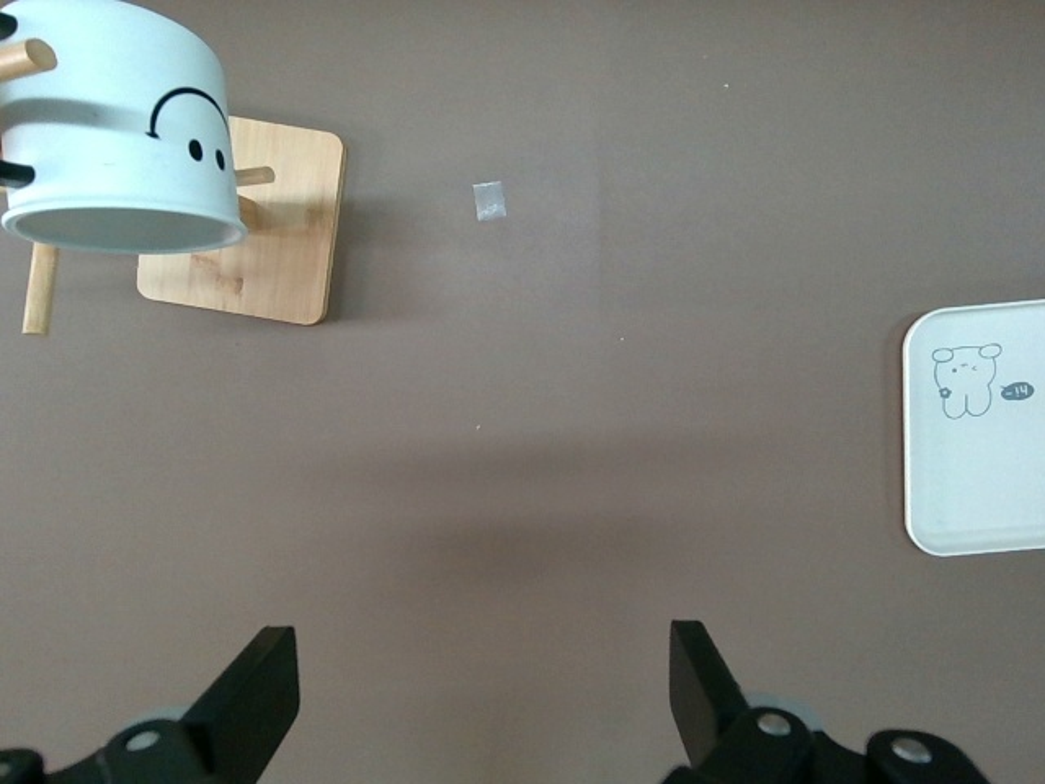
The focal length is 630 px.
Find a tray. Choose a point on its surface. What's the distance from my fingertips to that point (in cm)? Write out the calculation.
Where the fingertips would meet: pixel (488, 638), depth ≈ 16.4 cm
Tray: pixel (973, 360), depth ≈ 54.1 cm
Ahead = object depth − fingertip depth = 54.1 − 16.4 = 37.7 cm
Right of the fingertips ≈ 39.5 cm
Down from the fingertips ≈ -9.6 cm
Distance = √(ahead² + right² + down²) = √(37.7² + 39.5² + (-9.6)²) = 55.4 cm
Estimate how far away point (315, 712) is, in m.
0.587
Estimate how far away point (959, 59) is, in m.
0.513
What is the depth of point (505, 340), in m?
0.545
